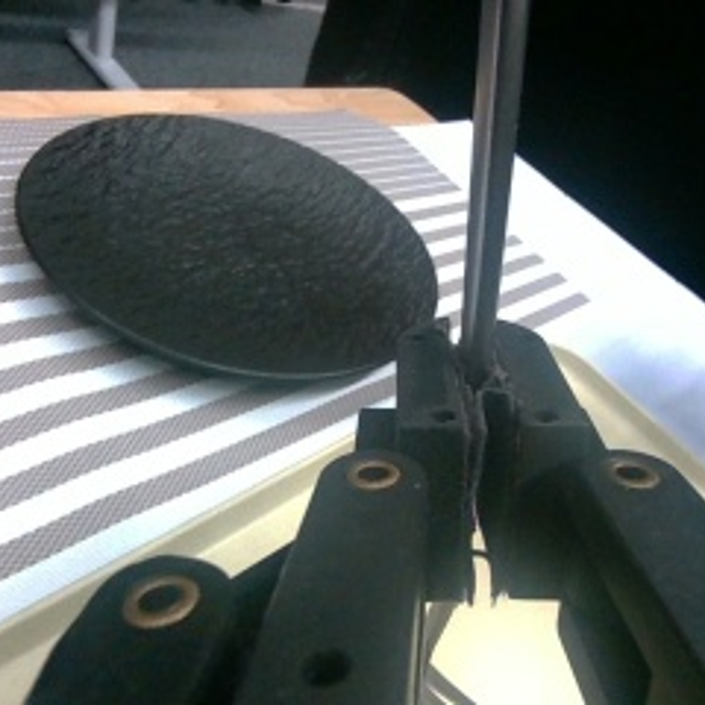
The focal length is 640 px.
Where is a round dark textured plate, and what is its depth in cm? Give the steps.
Position in the image: (215, 242)
Edges: (15, 195), (437, 300)
Apparent size = sqrt((437 - 15)^2 + (300 - 195)^2) = 435 px
Actual size: about 20.4 cm
Distance from the camera = focal length * actual size / apparent size = 640 * 20.4 / 435 = 30.0 cm
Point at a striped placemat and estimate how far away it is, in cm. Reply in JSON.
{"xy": [4, 447], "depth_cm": 22.1}
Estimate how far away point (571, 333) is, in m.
0.42
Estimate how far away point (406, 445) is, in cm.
8.0
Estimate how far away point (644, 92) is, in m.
1.00
